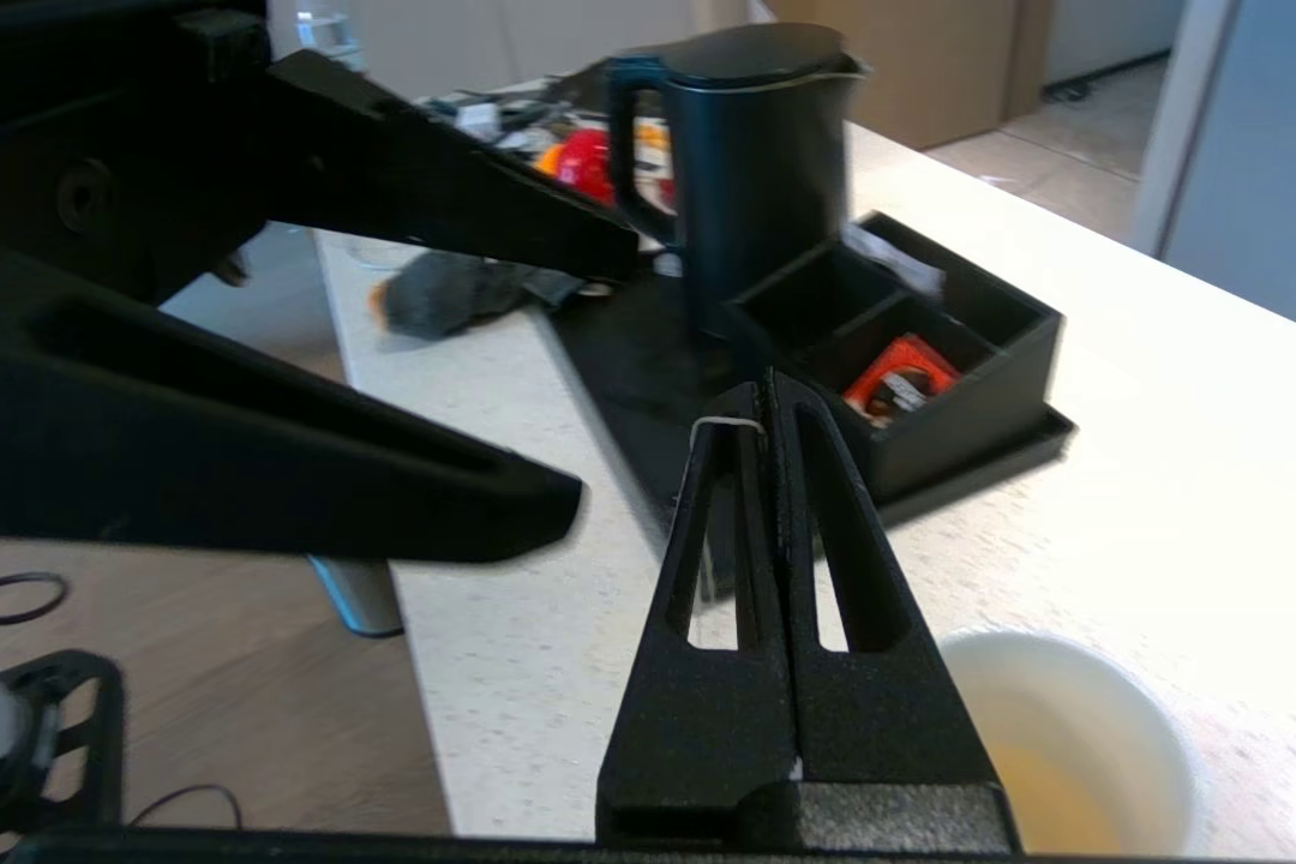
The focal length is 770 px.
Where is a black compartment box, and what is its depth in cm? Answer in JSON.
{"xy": [988, 334], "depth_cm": 43.2}
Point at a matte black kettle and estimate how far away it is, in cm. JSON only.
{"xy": [753, 82], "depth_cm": 45.7}
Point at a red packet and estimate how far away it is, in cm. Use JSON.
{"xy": [907, 376], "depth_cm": 43.8}
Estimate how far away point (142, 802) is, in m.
1.258
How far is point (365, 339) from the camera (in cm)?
65.2
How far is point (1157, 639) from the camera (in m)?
0.351
